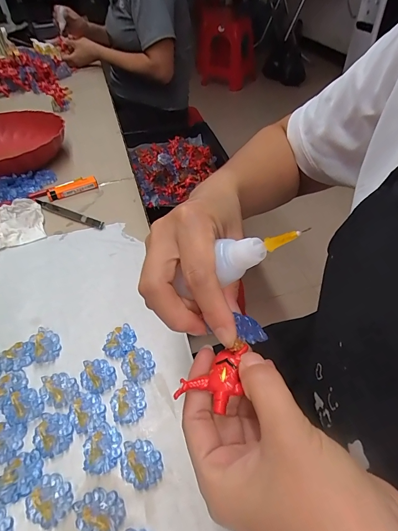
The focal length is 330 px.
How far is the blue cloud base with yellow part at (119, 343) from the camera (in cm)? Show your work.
Opposite edges: (105, 354), (134, 330)
Real size across the view ~ 3.9 cm
Apparent size = sqrt((134 - 105)**2 + (354 - 330)**2) = 38 px
Distance = focal length * real size / apparent size = 330 * 3.9 / 38 = 33.9 cm
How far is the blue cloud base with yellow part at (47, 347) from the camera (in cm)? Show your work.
Opposite edges: (42, 327), (42, 363)
Real size across the view ~ 3.7 cm
Apparent size = 363 - 327 = 36 px
Distance = focal length * real size / apparent size = 330 * 3.7 / 36 = 33.9 cm
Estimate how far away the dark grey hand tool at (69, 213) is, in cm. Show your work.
Opposite edges: (37, 203), (104, 227)
Real size across the view ~ 10.9 cm
Apparent size = sqrt((104 - 37)**2 + (227 - 203)**2) = 71 px
Distance = focal length * real size / apparent size = 330 * 10.9 / 71 = 50.7 cm
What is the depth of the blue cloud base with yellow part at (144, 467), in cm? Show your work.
Opposite edges: (140, 439), (140, 490)
Real size across the view ~ 4.1 cm
Apparent size = 490 - 439 = 51 px
Distance = focal length * real size / apparent size = 330 * 4.1 / 51 = 26.5 cm
